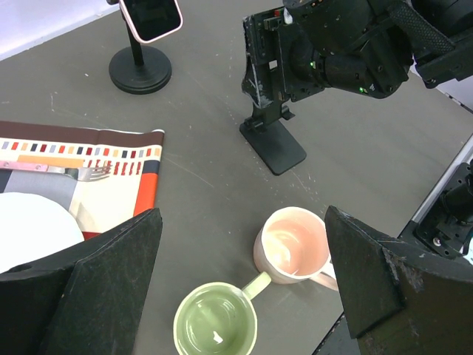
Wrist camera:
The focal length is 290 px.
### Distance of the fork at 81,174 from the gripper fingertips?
I'd put it at 380 millimetres.

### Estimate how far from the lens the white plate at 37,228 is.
379 millimetres, roughly.

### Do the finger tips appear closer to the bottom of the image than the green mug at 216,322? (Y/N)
N.

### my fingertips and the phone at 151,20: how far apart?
Roughly 354 millimetres.

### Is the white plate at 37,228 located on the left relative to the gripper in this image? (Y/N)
Y

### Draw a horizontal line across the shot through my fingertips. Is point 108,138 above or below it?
In the shot, point 108,138 is above the fingertips.

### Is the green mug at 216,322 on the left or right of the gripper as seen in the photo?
From what I can see, left.

